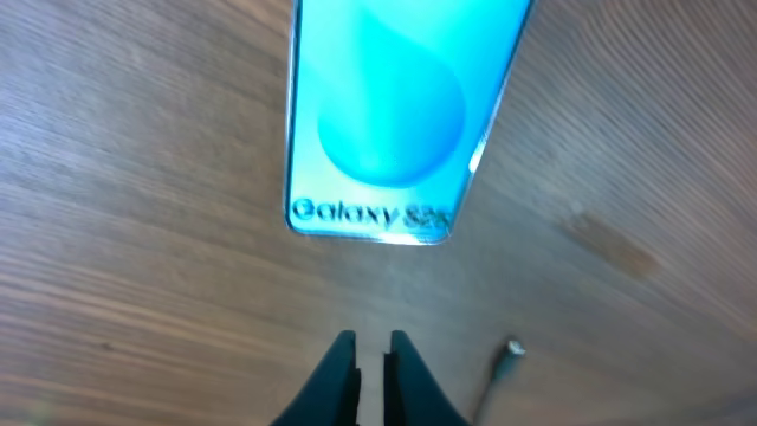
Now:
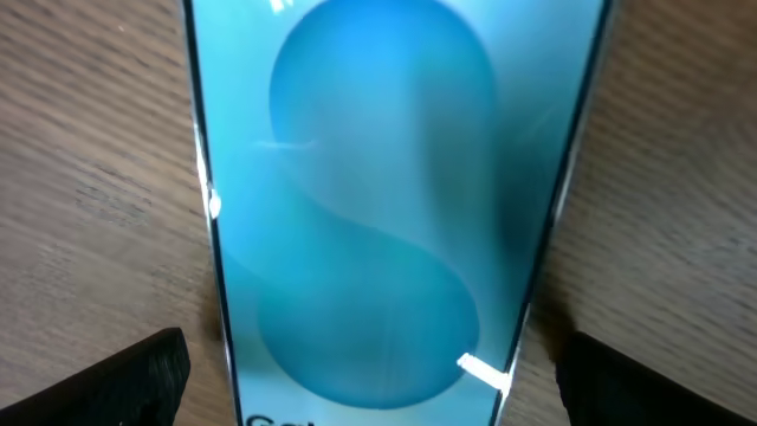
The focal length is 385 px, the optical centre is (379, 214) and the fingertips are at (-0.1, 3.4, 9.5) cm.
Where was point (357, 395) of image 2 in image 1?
[378, 174]
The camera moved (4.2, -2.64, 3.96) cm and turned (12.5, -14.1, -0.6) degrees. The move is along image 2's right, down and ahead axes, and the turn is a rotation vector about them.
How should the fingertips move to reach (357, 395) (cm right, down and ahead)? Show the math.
Match in image 1: (378, 174)
Lens distortion: small
Without the rotation = (378, 174) rotated by (-12.5, 14.1, 0.6) degrees = (475, 259)
Disparity in y = 259 - 395 = -136 px
Pixels from centre = 259 - 214 = 45 px
Depth = (focal length · move down - pixels from centre · move ahead) / disparity = (385 · (-2.64) - 45 · 3.96) / (-136) = (-1016.4 - 178.2) / (-136) = -1194.6 / (-136) = 8.8 cm
Right of the camera = (x - centre x) · depth / focal length = (357 - 379) · 8.8 / 385 = -0.5 cm
Down from the camera = (y - centre y) · depth / focal length = (395 - 214) · 8.8 / 385 = 4.1 cm
From the fingertips = (right, down, depth) - fingertips = (-0.5, 4.1, 8.8) - (-0.1, 3.4, 9.5) = (-0.4, 0.7, -0.7) cm
Is that point where the fingertips would close? yes
